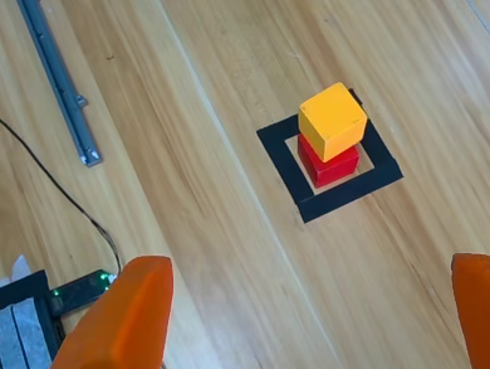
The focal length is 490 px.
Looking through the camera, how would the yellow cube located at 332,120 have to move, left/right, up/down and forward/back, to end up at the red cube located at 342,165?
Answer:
right by 1.2 centimeters; down by 2.7 centimeters; forward by 4.8 centimeters
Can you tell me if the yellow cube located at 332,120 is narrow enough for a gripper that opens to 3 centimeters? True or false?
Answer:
false
